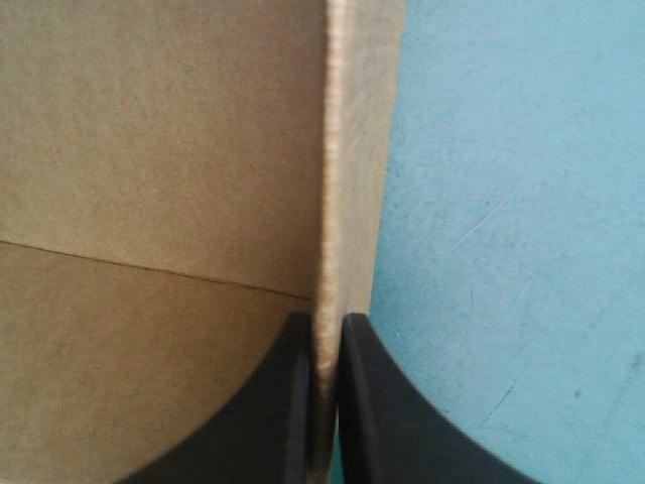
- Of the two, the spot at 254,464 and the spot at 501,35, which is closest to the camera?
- Going with the spot at 254,464.
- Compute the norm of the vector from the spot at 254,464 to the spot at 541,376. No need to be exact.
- About 27 centimetres apart.
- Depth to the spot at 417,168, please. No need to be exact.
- Around 30 centimetres.
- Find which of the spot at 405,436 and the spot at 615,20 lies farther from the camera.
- That's the spot at 615,20.
